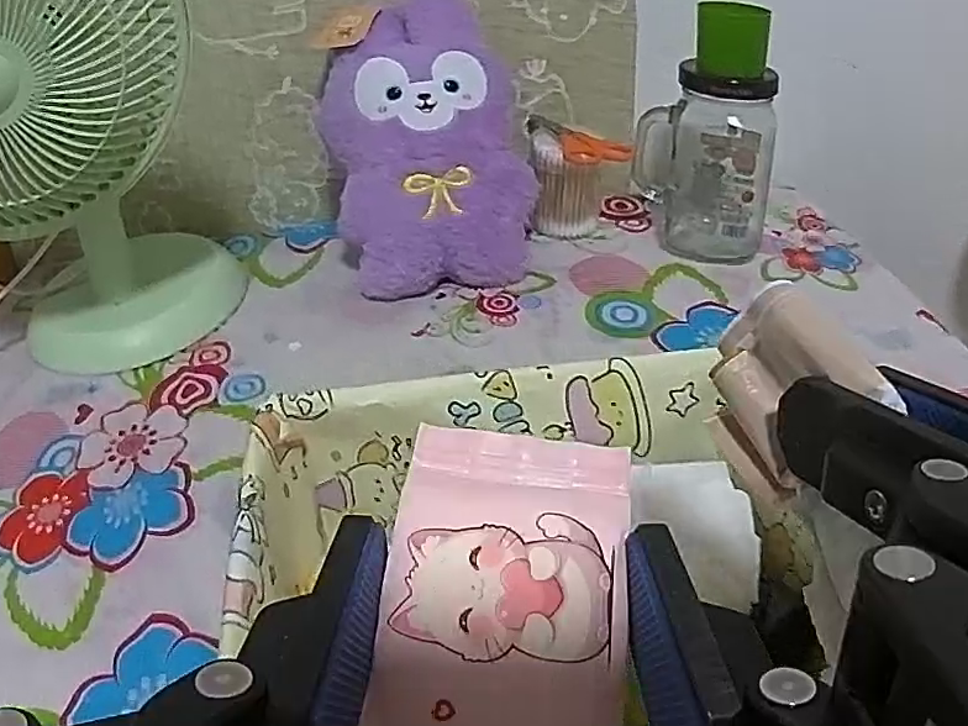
- Could you tell me whether the purple plush at (438,195) would fit into a gap 20 centimeters wide?
= yes
- Say which is nearer to the lens: the purple plush at (438,195) or the green table fan at (6,45).
= green table fan
